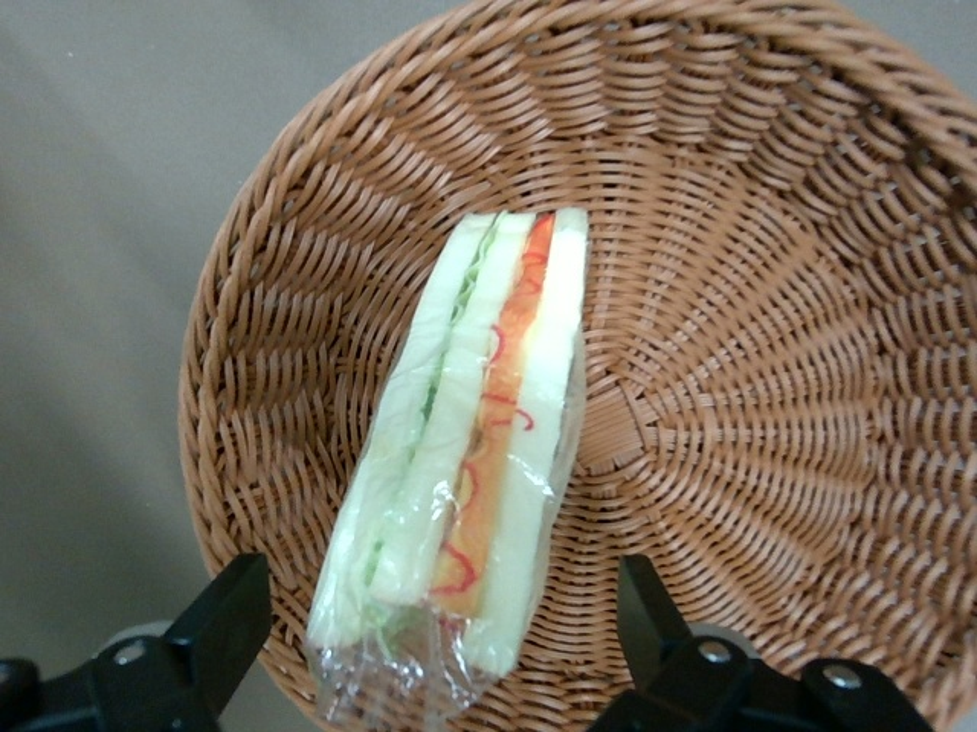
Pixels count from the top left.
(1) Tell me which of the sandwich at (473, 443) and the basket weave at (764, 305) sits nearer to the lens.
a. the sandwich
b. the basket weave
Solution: a
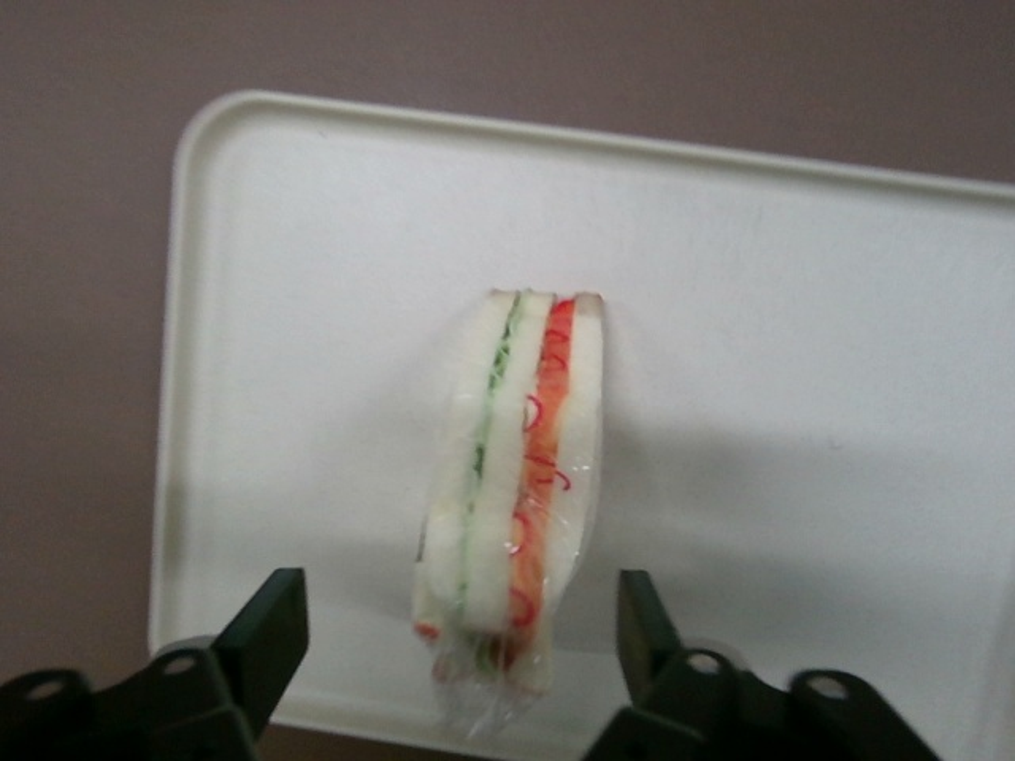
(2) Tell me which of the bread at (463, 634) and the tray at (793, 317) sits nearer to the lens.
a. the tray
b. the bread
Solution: b
